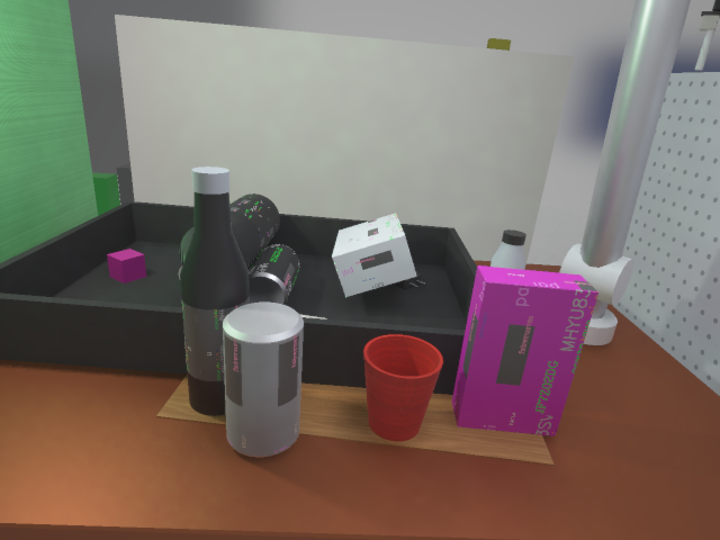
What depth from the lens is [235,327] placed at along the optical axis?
1.192ft

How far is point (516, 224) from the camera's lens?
1.11 meters

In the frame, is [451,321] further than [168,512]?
Yes

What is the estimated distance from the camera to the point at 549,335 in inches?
16.31

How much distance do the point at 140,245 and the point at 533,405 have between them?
28.05 inches

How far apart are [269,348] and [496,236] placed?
34.57 inches

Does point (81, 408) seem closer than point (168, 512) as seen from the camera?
No

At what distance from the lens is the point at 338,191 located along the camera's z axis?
107.1 centimetres

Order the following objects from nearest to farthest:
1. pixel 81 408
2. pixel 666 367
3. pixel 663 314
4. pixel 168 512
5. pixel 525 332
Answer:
pixel 168 512 → pixel 525 332 → pixel 81 408 → pixel 666 367 → pixel 663 314

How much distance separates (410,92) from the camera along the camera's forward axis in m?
0.99

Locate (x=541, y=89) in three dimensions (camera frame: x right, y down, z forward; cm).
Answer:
(39.4, -39.2, 99.8)

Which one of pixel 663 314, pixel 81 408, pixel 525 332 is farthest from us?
pixel 663 314

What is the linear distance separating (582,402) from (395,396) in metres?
0.25

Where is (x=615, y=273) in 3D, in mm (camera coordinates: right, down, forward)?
(329, 5, 591)

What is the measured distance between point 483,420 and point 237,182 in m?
0.81

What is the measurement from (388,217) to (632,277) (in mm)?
491

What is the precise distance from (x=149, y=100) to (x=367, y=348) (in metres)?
0.84

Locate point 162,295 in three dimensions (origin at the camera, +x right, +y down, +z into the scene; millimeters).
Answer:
(-285, 36, 664)

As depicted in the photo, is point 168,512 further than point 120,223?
No

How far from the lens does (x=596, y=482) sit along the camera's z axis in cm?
40.8

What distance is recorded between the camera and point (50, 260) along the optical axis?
622 millimetres

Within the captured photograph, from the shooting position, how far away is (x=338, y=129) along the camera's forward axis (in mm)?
1019

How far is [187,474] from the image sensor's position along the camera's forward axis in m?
0.38
